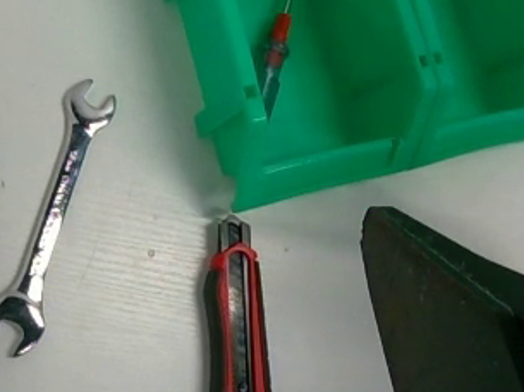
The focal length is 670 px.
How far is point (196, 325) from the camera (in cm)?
38.2
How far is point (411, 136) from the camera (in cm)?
39.4
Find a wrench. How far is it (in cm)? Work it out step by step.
Pixel: (19, 308)
Opposite edges: (14, 326), (91, 105)
Span in pixels = √((91 - 14)² + (326 - 105)²) = 234 px
Actual span ≈ 12.8 cm
Depth = focal length × actual span / span in pixels = 670 × 12.8 / 234 = 36.6 cm
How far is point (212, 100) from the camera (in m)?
0.39
